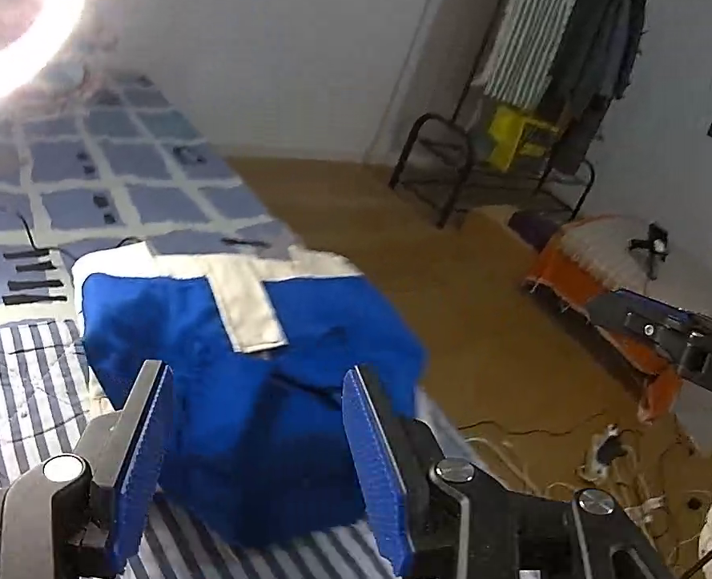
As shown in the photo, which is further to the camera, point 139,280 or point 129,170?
point 129,170

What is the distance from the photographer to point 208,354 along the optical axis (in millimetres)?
377

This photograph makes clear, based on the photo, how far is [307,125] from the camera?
6.017 feet

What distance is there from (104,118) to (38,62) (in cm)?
61.8

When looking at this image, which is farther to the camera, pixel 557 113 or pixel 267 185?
pixel 557 113

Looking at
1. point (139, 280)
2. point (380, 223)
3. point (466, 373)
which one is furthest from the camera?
point (380, 223)

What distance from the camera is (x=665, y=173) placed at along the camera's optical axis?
8.258ft

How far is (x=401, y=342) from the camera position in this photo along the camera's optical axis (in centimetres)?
46.7

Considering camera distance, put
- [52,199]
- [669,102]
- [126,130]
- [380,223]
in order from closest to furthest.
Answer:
[52,199] < [126,130] < [380,223] < [669,102]

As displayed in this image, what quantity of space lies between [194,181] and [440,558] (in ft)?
2.819

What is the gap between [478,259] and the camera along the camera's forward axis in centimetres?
181.4

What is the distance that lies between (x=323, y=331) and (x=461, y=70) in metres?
2.105

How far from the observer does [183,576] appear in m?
0.327

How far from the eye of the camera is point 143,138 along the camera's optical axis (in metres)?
0.904

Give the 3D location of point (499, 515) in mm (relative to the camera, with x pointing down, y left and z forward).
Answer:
(38, -26, 77)

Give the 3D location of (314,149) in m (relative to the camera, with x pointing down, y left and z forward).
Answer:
(-0.560, 0.157, 1.931)

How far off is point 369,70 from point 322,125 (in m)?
0.302

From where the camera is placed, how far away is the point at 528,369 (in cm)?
138.0

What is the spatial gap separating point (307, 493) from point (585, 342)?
154.5 cm

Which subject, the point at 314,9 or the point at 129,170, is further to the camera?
the point at 314,9

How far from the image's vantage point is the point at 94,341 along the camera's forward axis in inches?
12.28

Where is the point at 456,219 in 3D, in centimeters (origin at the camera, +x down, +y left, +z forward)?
(-28.2, -42.1, 200.9)

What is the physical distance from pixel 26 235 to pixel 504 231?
5.356 feet
